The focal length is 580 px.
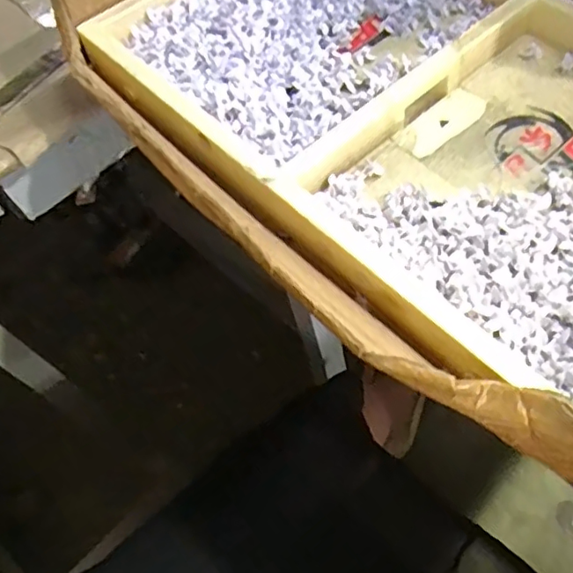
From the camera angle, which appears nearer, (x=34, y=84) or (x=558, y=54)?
(x=558, y=54)

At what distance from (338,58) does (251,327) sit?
843mm

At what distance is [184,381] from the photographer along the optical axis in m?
1.13

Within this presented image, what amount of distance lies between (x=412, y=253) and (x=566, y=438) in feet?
0.32

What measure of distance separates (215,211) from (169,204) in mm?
1015

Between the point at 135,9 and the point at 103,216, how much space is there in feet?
3.03

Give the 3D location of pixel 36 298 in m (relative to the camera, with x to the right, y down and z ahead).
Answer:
(-0.487, 0.025, 1.213)

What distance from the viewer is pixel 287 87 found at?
30.8cm

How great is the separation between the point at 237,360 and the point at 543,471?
0.57 meters

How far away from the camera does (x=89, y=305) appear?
3.860 ft

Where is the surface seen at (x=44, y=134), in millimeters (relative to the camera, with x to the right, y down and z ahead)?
(-133, -85, 342)

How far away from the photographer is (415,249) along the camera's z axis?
0.24 meters

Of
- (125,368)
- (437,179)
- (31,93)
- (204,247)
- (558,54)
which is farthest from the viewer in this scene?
(204,247)

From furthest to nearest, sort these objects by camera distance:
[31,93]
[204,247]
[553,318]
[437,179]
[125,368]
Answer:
1. [204,247]
2. [125,368]
3. [31,93]
4. [437,179]
5. [553,318]

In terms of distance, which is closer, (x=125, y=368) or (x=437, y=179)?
(x=437, y=179)

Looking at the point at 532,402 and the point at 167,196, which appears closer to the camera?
the point at 532,402

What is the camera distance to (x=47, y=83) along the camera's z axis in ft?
1.18

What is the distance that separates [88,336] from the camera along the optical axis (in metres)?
1.15

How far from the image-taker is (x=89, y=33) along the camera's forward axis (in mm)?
332

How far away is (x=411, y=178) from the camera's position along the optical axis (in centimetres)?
26.6

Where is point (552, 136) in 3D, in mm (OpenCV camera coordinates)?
(131, -73, 271)

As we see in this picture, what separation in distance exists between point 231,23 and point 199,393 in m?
0.88

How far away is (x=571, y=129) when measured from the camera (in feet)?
0.89
